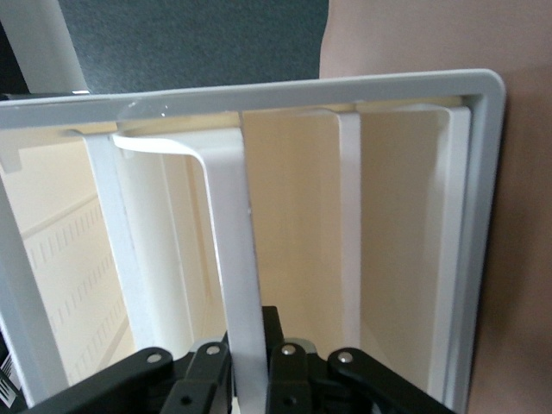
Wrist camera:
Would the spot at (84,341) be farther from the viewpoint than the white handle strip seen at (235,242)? Yes.
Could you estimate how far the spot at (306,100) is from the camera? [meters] The camera is 0.168 meters from the spot at (306,100).
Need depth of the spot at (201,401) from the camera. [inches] Maybe 3.5 inches.
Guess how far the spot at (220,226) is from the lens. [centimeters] It's roughly 11.2 centimeters from the lens.
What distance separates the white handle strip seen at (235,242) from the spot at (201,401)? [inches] approx 2.0 inches
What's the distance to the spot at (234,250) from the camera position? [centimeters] That's 11.8 centimeters.
